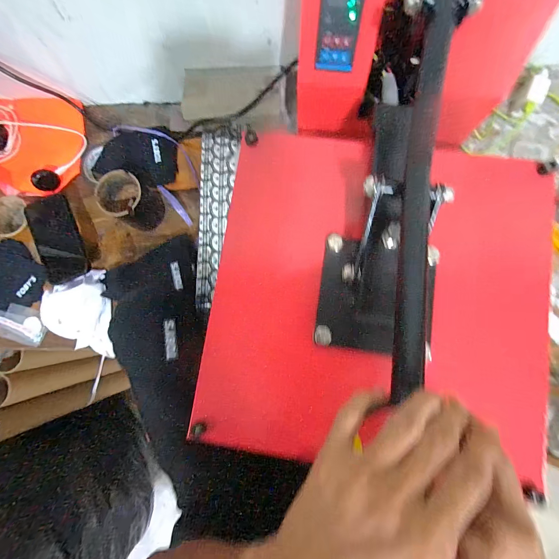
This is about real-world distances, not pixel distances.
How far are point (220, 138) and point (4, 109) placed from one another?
1.838ft

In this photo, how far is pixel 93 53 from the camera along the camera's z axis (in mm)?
548

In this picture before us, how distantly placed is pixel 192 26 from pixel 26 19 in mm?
309

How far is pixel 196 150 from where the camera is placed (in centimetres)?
58.2

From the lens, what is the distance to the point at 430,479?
143 mm

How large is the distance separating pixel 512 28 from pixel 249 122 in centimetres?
40.2

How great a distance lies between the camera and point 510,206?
1.174ft

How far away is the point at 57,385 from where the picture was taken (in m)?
0.855

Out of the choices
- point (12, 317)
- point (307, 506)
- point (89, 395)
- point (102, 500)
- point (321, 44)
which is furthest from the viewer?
point (89, 395)

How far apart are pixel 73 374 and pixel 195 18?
1.015m

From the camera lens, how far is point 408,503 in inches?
5.43

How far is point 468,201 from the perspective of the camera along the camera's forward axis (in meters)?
0.398

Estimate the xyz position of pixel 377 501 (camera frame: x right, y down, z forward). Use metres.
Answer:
(0.050, 0.113, 0.141)

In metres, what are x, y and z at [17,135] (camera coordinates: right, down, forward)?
(-0.614, -0.337, 0.651)

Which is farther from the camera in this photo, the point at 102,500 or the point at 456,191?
the point at 102,500

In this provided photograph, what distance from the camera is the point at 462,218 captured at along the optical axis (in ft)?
1.333

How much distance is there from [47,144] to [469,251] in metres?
0.965

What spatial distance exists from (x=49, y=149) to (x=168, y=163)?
0.375 metres

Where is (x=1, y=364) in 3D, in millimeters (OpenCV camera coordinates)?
(-702, 214, 701)

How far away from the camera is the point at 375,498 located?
142mm

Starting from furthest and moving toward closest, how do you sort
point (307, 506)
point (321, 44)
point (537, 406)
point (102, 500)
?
point (102, 500) → point (321, 44) → point (537, 406) → point (307, 506)

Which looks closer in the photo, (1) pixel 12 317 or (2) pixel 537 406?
(2) pixel 537 406
